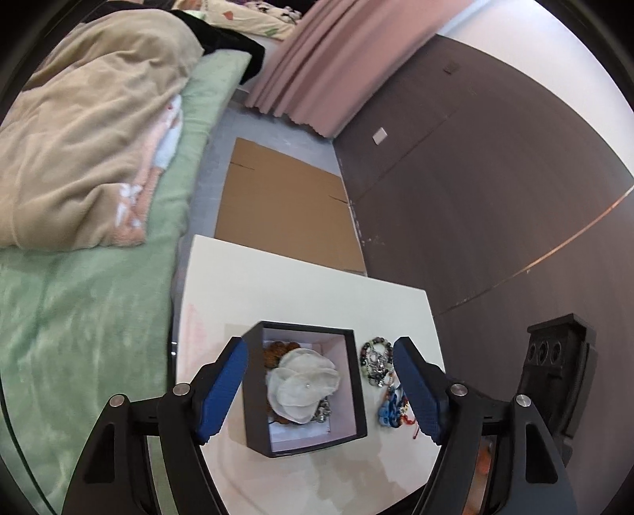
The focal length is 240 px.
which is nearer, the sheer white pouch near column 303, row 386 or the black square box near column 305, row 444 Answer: black square box
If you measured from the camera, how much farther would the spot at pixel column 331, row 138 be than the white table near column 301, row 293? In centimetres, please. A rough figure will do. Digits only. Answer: 132
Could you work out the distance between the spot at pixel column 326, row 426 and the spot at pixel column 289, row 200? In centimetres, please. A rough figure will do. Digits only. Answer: 99
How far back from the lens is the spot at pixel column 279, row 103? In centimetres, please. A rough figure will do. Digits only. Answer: 123
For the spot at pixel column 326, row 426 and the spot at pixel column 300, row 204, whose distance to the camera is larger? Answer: spot at pixel column 300, row 204
